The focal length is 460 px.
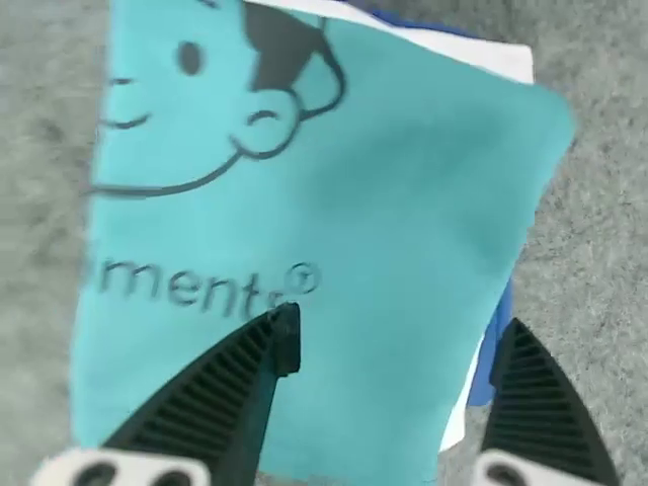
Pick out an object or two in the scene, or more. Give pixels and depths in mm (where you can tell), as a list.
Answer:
- teal shirt (305, 203): 164 mm
- white shirt (495, 56): 165 mm
- blue shirt (493, 328)

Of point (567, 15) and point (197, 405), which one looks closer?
point (197, 405)

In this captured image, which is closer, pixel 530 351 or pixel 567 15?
pixel 530 351

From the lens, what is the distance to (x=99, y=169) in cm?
16.1

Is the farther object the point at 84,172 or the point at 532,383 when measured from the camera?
the point at 84,172

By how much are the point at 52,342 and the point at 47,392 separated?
2.7 cm

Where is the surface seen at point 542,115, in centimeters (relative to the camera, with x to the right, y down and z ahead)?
(6.1, -3.8, 13.5)

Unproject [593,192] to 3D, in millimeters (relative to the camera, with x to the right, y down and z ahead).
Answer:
(123, -24, 216)

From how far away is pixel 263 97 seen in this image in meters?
0.16

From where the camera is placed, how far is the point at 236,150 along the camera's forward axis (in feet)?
0.53

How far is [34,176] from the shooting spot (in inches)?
8.11

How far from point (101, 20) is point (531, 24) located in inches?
7.32

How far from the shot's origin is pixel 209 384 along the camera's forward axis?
96mm

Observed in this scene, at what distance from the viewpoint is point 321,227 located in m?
0.17

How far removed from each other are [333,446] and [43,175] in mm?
172

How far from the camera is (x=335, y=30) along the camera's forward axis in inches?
6.00

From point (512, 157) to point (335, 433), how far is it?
0.12 meters

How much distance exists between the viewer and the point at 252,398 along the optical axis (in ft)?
0.32
